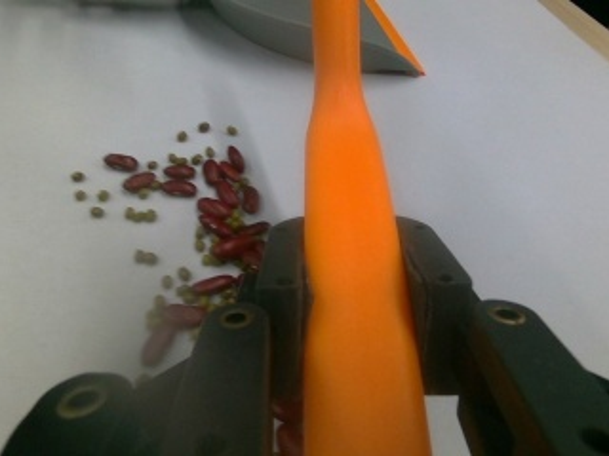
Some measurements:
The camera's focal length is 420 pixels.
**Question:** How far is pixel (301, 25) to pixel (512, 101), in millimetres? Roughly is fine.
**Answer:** Somewhere around 148 mm.

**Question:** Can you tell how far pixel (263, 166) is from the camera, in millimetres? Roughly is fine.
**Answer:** Somewhere near 205 mm.

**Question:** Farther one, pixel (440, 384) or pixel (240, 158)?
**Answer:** I think pixel (240, 158).

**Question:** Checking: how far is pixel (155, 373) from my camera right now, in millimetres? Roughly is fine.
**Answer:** I'd say 137 mm.

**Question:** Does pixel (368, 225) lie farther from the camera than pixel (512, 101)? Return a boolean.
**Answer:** false

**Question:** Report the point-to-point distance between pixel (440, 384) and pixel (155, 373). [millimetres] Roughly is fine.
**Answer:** About 97 mm.

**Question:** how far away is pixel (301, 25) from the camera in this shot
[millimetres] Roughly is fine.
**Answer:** About 243 mm.

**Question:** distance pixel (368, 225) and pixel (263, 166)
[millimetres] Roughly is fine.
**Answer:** It's about 126 mm.

